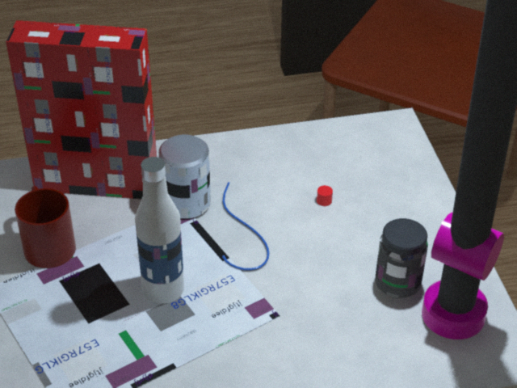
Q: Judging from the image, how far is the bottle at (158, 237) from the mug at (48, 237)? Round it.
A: 0.2 m
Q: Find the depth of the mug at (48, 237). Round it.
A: 1.4 m
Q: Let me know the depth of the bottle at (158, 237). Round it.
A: 1.3 m
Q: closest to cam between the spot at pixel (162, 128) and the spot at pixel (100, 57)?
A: the spot at pixel (100, 57)
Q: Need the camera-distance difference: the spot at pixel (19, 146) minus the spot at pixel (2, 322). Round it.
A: 1.4 m
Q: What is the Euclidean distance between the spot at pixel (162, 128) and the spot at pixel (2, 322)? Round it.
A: 1.5 m
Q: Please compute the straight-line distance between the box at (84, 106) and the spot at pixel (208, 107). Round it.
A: 1.5 m
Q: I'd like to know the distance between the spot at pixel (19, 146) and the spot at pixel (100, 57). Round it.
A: 1.5 m
